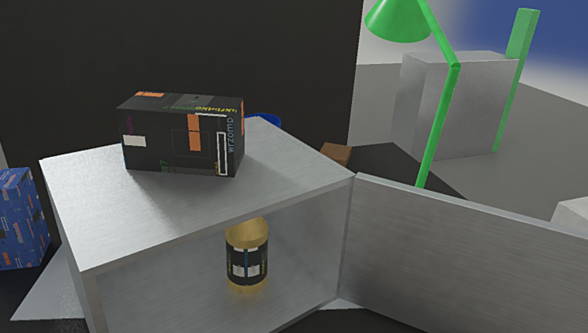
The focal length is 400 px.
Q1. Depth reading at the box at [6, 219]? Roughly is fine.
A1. About 56 cm

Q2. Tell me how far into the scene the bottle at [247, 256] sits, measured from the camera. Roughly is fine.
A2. About 53 cm

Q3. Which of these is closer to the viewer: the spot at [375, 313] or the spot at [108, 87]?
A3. The spot at [375, 313]

